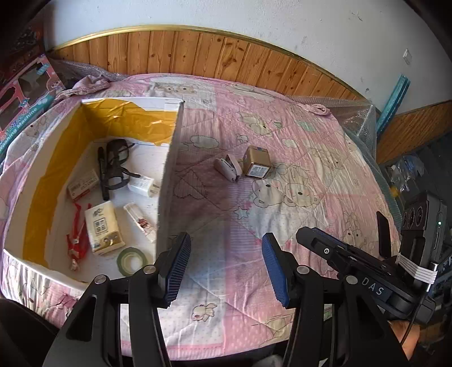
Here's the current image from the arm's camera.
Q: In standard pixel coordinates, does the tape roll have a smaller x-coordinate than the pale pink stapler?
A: yes
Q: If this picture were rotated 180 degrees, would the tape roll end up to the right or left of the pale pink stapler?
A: right
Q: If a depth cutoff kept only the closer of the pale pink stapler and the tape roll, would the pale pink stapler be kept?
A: no
